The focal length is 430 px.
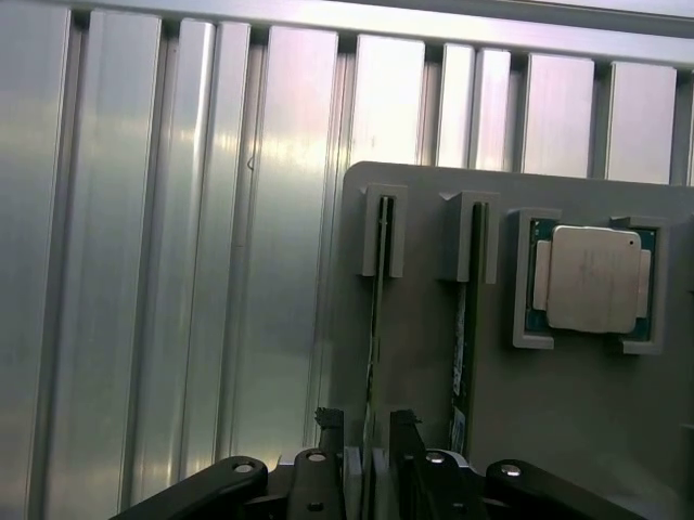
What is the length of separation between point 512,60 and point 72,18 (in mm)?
201

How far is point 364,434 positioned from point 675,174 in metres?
0.19

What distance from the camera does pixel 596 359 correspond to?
0.19 metres

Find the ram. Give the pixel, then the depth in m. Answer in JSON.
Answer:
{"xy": [374, 314], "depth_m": 0.166}

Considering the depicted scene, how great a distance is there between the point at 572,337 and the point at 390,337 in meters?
0.08

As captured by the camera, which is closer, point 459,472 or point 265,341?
point 459,472

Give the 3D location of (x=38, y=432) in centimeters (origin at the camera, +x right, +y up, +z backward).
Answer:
(-13.5, -7.4, -18.5)

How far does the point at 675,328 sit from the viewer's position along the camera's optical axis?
189 millimetres

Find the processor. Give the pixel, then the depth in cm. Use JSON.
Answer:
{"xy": [591, 278], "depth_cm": 17.4}

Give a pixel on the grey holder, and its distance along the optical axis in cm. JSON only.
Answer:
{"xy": [575, 411], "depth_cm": 18.6}

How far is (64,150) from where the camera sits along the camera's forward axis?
187 millimetres

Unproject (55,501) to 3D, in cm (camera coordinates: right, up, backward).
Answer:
(-12.7, -10.4, -18.5)

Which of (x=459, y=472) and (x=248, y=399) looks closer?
(x=459, y=472)

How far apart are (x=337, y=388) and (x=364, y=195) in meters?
0.08

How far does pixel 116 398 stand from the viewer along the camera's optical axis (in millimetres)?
186

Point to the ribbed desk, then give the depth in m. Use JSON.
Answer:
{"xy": [164, 271], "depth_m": 0.188}

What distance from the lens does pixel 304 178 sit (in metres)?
0.19

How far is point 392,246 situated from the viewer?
0.16 meters

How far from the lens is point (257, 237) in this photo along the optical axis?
7.47 inches

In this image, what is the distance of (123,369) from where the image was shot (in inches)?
7.35
